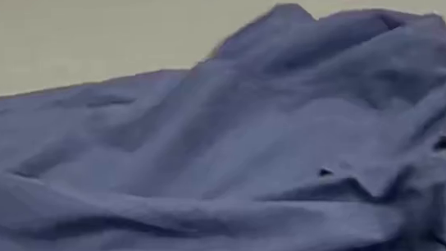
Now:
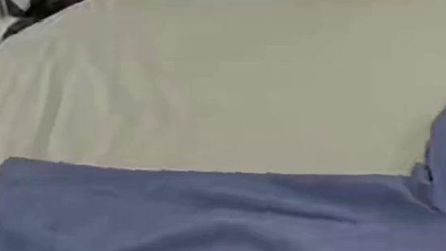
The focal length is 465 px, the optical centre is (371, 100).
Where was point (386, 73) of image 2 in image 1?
[171, 47]
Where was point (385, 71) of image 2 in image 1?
[172, 45]
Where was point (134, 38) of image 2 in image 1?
out of view
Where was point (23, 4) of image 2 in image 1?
out of view
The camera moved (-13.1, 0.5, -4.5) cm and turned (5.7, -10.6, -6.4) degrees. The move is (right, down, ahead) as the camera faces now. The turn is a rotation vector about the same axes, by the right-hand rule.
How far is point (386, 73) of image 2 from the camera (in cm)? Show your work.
In image 1: (171, 47)
Lens distortion: too large to triangulate
Depth by eye: about 52.8 cm
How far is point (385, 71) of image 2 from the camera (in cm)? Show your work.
In image 1: (172, 45)
Lens distortion: too large to triangulate
Depth by eye: about 53.3 cm
